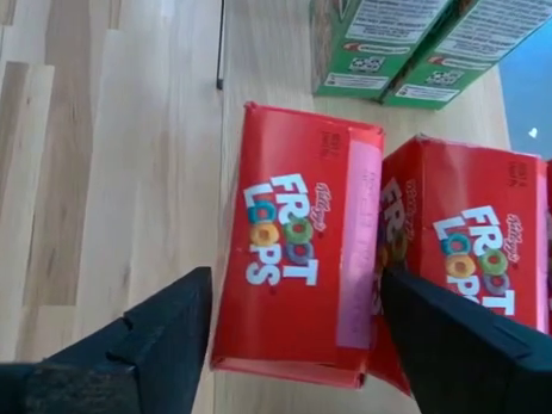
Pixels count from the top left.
- Is the printed cardboard red box at (x=293, y=329) inside 4 cm of the manipulator's finger tips?
a: No
b: Yes
- b
